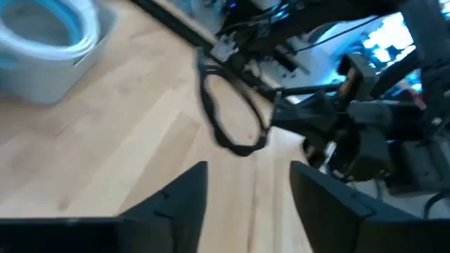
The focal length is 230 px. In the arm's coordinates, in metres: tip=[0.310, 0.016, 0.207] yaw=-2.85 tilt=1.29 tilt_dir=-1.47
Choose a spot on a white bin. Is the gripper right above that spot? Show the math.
White bin: pixel (36, 79)
Going straight down, the gripper lands: below the picture
Error right in the picture ≈ -0.179 m
Error up in the picture ≈ 0.177 m
Picture right, in the arm's axes = (cos(yaw), sin(yaw)) = (cos(-2.85), sin(-2.85)) = (-0.958, -0.287)
Picture up, in the arm's axes = (-sin(yaw), cos(yaw)) = (0.287, -0.958)
Move = error right × picture right + error up × picture up = -0.179 × (-0.958, -0.287) + 0.177 × (0.287, -0.958) = (0.222, -0.118) m
Goal = tip + move = (0.310, 0.016) + (0.222, -0.118) = (0.532, -0.102) m
Distance to move = √(0.222² + (-0.118)²) = 0.251 m
Lined up (within 0.02 m)? 0.251 ≥ 0.02, so no
